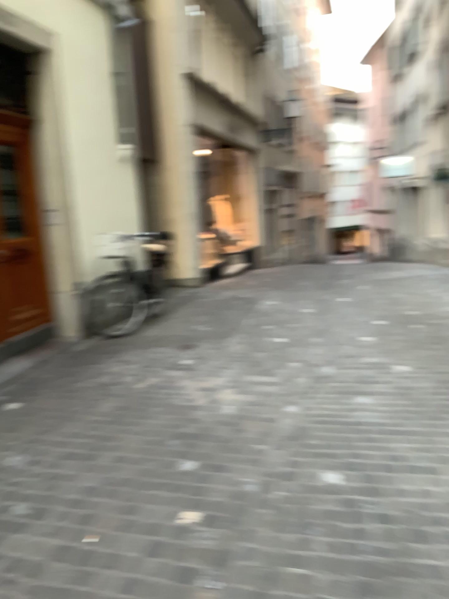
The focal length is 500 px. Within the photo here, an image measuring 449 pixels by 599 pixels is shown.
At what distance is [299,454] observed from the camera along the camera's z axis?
9.20 ft

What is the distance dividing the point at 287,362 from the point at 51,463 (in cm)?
222

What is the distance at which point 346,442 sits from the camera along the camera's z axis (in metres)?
2.89

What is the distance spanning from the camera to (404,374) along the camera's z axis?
391cm

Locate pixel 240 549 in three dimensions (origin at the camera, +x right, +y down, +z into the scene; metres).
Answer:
(0.06, 1.03, 2.07)

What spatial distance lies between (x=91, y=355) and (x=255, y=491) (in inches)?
107

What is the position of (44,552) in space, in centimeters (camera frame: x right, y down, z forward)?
(-75, 106, 209)

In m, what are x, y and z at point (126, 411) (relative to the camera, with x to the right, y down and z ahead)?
(-0.68, 0.78, 3.45)

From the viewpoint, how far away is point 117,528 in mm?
2229

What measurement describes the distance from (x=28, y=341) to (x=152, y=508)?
10.2 ft

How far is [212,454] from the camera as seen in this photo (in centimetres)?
284

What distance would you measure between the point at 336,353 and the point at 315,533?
8.34 feet

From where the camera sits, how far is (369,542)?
206cm

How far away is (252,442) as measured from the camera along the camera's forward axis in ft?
9.73

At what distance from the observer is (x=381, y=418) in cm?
316

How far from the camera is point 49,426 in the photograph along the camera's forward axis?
327 cm

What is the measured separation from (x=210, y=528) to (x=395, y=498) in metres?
0.86
